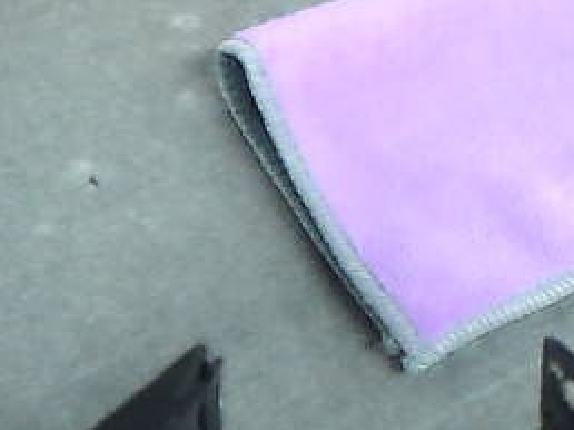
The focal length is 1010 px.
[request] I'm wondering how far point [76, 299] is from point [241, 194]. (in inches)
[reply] 2.4 in.
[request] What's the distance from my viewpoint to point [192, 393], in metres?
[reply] 0.114 m.
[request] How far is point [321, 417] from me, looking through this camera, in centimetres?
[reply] 29.6 cm.
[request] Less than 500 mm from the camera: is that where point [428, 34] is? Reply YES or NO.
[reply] YES.
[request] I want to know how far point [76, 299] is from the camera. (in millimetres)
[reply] 300 mm.
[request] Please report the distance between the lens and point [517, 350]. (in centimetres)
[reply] 31.5 cm.
